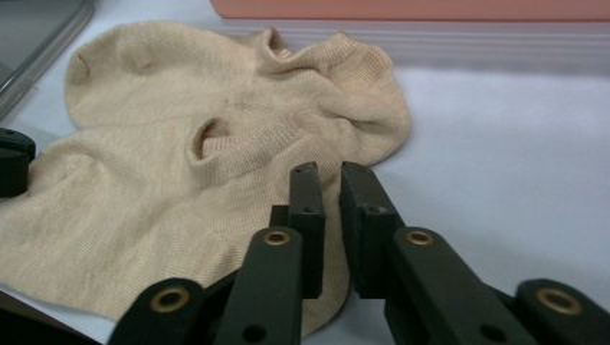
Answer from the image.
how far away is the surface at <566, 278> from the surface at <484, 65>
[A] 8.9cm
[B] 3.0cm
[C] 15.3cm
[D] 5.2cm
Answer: [A]
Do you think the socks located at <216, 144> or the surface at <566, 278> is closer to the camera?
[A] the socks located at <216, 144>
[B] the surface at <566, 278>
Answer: [B]
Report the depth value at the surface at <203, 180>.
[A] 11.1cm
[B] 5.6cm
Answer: [A]
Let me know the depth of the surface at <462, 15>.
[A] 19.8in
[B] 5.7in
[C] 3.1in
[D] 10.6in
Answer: [B]
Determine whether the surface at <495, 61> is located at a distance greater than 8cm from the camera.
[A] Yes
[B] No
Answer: [A]
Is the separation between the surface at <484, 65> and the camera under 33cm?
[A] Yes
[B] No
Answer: [A]
